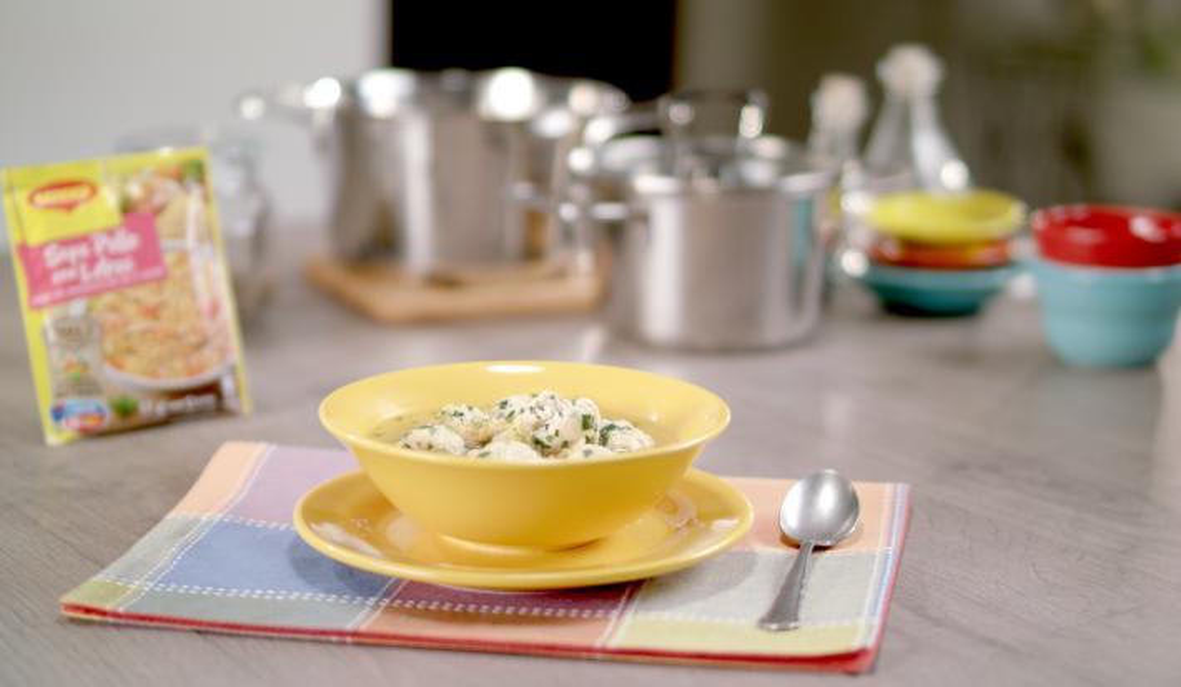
Operator: Looking at this photo, what's the depth of the yellow saucer plate? Give it in mm.
Robot: 1127 mm
Operator: Which one is deeper in the image, the stainless steel pot at (441, 158) or the plaid napkin?
Robot: the stainless steel pot
Operator: who is bigger, the stainless steel pot at (441, 158) or the yellow ceramic bowl at (526, 484)?
Robot: the stainless steel pot
